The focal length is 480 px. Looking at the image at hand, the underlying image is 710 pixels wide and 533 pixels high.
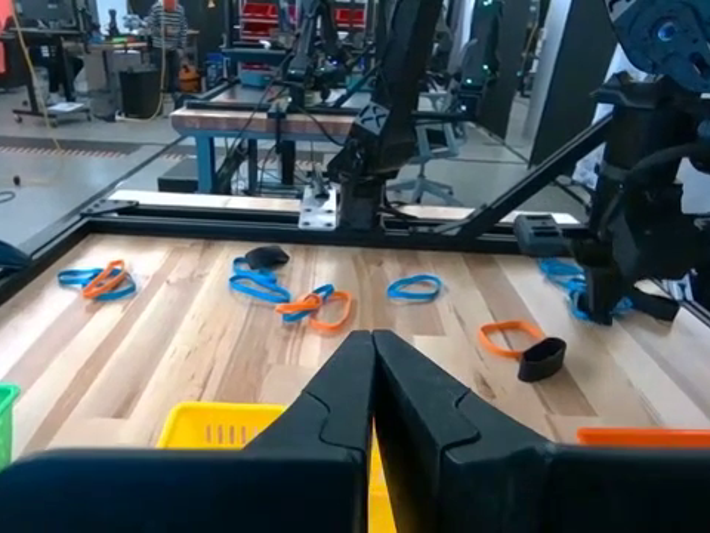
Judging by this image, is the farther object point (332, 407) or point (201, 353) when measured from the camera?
point (201, 353)

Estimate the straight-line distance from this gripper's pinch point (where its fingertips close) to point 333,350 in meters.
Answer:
0.33

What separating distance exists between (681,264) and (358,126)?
368 millimetres

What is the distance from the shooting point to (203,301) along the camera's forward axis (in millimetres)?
493

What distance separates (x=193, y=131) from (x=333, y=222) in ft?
3.72

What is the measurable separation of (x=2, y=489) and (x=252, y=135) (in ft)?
5.46

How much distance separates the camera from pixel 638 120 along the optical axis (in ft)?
1.25

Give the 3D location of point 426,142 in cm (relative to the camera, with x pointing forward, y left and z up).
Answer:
(280.7, -41.2, 71.5)

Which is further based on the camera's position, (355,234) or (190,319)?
(355,234)

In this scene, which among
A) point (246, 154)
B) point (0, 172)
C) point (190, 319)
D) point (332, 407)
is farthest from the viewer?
point (0, 172)

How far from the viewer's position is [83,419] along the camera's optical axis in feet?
1.09

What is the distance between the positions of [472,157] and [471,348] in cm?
398.4

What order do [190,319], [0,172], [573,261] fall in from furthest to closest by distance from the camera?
[0,172] → [573,261] → [190,319]

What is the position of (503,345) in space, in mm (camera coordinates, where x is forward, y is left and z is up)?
(457, -139, -75)

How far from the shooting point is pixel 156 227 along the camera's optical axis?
2.064 feet

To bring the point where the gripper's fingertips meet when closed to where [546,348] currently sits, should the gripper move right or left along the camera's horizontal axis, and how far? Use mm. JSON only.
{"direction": "right", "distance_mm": 162}

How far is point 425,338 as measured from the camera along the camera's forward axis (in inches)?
18.03

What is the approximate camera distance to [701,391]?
41.5 cm

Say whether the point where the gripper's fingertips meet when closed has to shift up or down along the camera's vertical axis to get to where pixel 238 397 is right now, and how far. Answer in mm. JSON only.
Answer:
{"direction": "down", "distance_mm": 82}

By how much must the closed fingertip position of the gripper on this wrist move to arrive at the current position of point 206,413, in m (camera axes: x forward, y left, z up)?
(0.166, 0.092, -0.066)

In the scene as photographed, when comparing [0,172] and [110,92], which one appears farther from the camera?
[110,92]

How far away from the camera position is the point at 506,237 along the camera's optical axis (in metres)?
0.65

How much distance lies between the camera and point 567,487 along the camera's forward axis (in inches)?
1.43

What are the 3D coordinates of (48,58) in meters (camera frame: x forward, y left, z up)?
(4.611, 3.065, 2.076)

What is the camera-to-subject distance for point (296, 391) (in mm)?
379

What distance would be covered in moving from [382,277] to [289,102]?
1271 mm

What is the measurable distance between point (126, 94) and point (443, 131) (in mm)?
3681
